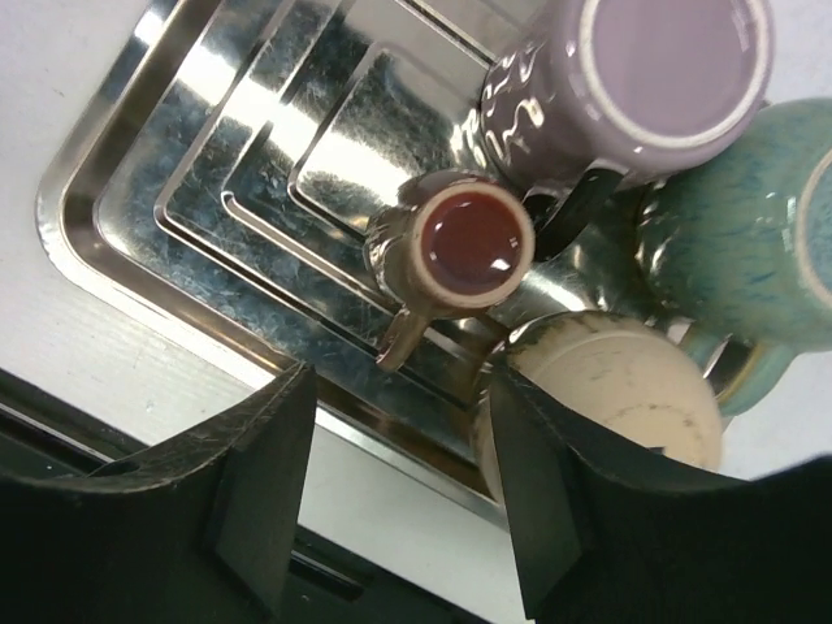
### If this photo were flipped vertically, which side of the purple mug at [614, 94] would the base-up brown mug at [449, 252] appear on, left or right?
left

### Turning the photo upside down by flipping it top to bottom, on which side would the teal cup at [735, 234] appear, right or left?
right

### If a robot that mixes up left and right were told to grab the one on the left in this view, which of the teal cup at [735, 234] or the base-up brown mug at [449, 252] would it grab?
the teal cup

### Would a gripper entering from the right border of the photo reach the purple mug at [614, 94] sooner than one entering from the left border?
yes

